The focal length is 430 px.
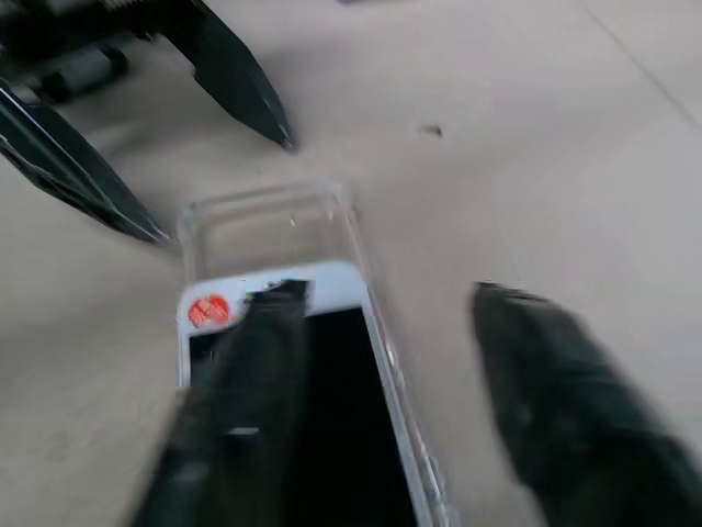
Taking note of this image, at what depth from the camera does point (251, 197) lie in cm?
16.4

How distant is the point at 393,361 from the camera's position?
134 millimetres

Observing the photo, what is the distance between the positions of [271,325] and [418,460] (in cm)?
7.0

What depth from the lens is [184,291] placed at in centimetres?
14.3

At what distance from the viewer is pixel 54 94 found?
175 millimetres

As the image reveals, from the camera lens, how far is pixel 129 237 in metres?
0.151

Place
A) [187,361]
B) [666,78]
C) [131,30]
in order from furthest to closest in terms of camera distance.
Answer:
[666,78] > [131,30] > [187,361]

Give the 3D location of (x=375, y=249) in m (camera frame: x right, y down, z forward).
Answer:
(0.011, -0.005, 0.155)

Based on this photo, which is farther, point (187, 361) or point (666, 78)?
point (666, 78)

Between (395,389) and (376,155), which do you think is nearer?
(395,389)

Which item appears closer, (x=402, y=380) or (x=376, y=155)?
(x=402, y=380)

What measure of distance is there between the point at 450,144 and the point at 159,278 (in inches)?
4.94

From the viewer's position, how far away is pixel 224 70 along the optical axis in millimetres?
163

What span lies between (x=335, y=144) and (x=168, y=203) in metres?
0.069

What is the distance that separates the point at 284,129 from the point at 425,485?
0.434ft

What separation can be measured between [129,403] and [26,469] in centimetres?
2.9

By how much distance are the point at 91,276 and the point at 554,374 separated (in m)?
0.140

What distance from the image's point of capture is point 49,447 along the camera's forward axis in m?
0.118

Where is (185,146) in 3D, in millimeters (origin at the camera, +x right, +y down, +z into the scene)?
(-64, -47, 173)

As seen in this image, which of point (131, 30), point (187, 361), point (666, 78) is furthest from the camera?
point (666, 78)

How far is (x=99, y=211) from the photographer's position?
134 millimetres

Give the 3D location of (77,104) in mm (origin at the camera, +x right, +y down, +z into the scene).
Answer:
(-110, -65, 176)

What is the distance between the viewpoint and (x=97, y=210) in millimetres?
134
